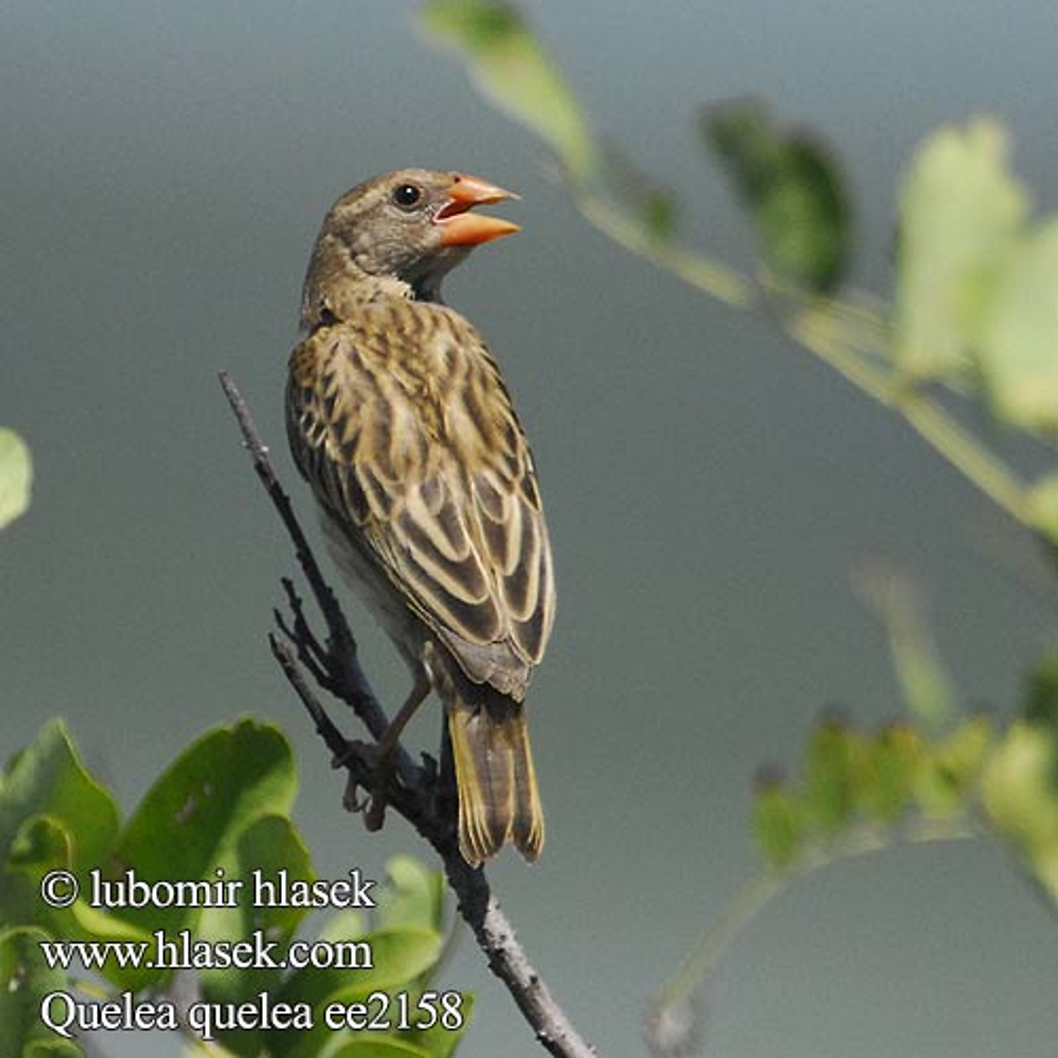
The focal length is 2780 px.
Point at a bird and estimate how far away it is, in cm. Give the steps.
Location: (426, 481)
Opposite edges: (369, 183), (502, 843)
Size in pixels = sqrt((502 - 369)^2 + (843 - 183)^2) = 673 px
Real size: about 10.6 cm
Depth = focal length * real size / size in pixels = 2780 * 10.6 / 673 = 43.8 cm
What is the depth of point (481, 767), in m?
0.376
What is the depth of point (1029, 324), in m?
0.199
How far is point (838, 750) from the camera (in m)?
0.221
